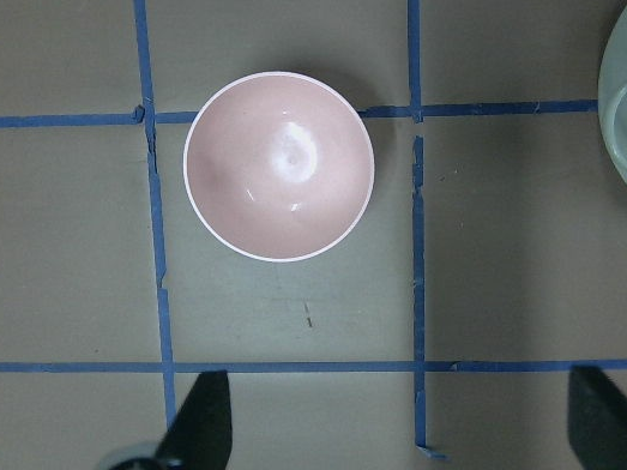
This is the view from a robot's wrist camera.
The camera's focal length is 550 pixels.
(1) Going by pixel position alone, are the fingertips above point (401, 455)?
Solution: Yes.
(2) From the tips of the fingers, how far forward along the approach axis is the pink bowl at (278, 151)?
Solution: 0.334 m in the pointing direction.
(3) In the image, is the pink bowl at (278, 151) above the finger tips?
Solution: Yes.
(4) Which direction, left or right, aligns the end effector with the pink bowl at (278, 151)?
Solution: Left for the pink bowl at (278, 151).
